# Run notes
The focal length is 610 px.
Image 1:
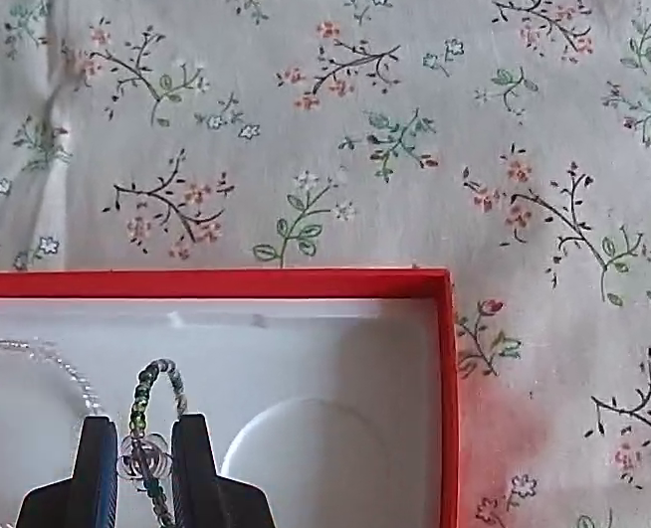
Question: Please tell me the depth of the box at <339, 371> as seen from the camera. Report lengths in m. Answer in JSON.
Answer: {"value_m": 0.196}

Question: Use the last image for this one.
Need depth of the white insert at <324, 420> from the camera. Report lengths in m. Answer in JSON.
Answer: {"value_m": 0.189}

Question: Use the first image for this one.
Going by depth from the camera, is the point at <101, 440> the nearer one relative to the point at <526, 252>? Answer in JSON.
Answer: {"value": true}

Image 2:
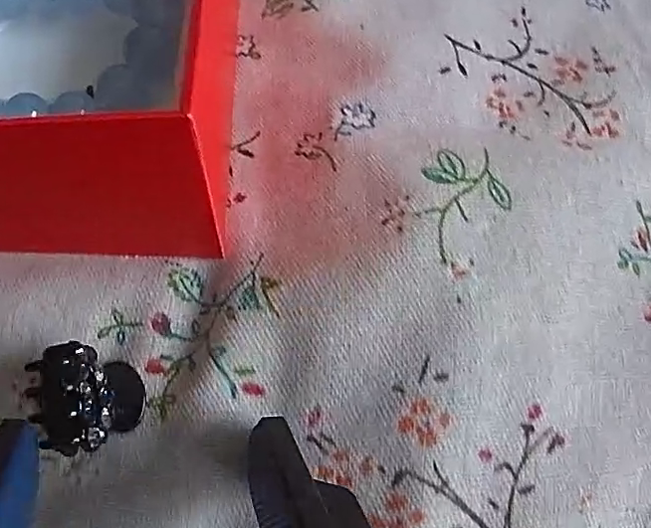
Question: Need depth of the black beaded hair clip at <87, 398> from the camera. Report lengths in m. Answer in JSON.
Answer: {"value_m": 0.128}

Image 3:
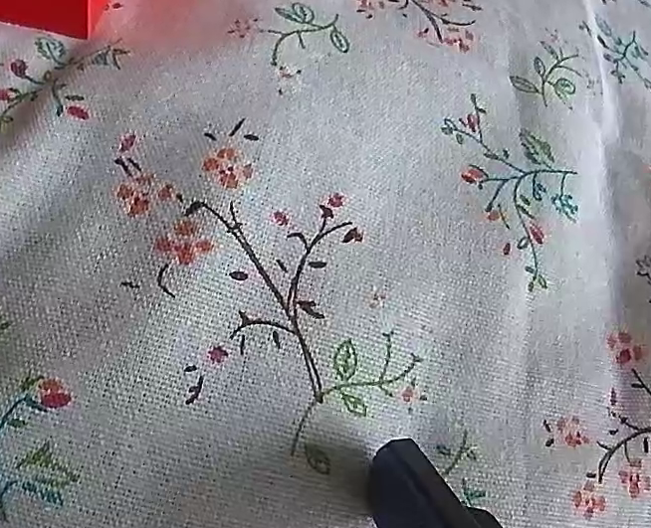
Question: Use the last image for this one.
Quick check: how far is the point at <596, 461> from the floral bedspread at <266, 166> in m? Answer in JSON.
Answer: {"value_m": 0.114}

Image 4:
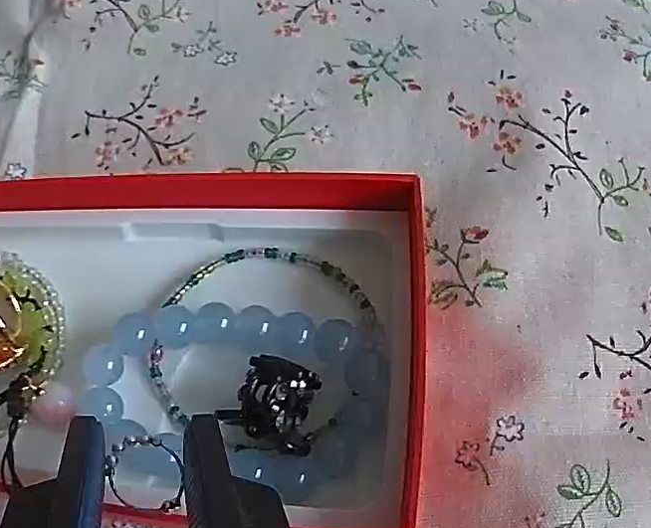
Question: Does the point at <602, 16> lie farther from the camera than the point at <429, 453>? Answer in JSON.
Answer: {"value": true}

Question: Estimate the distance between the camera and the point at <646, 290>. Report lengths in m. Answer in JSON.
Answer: {"value_m": 0.206}

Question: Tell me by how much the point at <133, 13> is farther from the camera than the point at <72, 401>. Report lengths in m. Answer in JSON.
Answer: {"value_m": 0.123}

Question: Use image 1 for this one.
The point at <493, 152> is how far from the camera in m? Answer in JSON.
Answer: {"value_m": 0.270}

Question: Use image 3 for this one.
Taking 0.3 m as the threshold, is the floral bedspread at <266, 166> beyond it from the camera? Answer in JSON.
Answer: {"value": false}

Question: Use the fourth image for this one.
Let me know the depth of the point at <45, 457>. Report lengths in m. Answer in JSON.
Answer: {"value_m": 0.150}

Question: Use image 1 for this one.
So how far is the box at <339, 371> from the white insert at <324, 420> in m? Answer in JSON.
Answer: {"value_m": 0.017}

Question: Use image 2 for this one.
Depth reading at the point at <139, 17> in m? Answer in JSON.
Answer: {"value_m": 0.131}

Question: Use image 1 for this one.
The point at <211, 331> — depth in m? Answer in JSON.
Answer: {"value_m": 0.204}

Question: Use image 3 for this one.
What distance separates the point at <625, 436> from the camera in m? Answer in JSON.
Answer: {"value_m": 0.152}

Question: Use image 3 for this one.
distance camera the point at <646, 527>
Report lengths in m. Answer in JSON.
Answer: {"value_m": 0.139}

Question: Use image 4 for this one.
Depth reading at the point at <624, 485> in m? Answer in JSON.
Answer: {"value_m": 0.174}

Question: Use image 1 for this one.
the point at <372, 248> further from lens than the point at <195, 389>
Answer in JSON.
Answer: {"value": true}

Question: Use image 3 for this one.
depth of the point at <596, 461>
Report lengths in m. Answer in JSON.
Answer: {"value_m": 0.144}

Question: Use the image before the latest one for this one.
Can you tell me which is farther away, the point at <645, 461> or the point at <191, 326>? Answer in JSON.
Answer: {"value": "point at <645, 461>"}

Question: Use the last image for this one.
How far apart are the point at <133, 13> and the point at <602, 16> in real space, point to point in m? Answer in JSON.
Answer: {"value_m": 0.236}

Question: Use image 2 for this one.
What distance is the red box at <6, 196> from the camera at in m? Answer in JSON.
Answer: {"value_m": 0.122}

